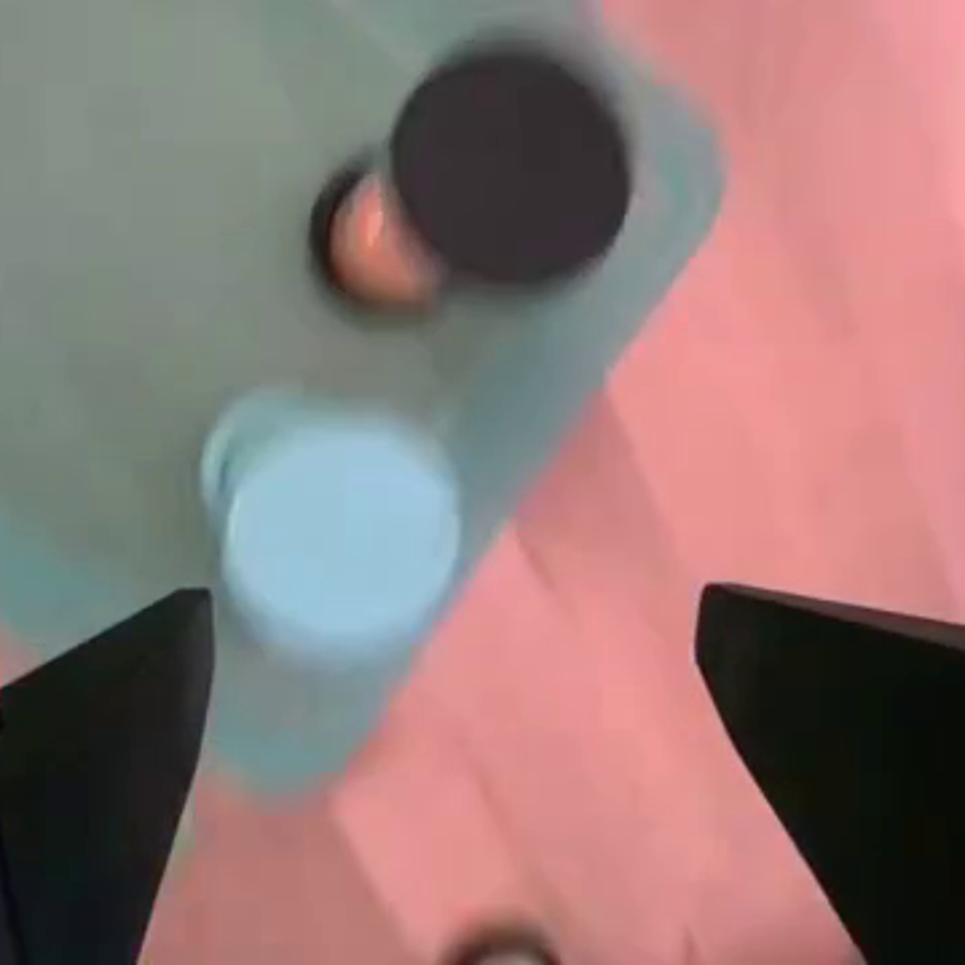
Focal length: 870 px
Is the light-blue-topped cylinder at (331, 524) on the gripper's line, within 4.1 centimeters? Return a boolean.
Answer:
True
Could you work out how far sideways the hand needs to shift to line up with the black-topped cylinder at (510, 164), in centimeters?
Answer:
Around 1.2 centimeters right.
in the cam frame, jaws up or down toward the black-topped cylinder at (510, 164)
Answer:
Move up in the image.
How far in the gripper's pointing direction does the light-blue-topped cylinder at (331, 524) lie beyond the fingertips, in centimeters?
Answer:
5.1 centimeters in the pointing direction.
